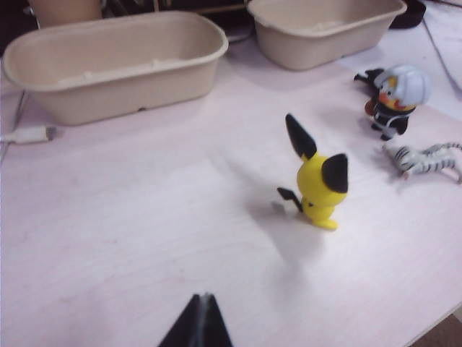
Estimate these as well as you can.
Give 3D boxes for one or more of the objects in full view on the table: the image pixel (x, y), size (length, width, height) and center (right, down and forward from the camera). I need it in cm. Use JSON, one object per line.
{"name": "yellow pichu figurine", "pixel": [323, 181], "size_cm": [5.8, 3.0, 6.4], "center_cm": [4.3, 0.5, 20.4]}

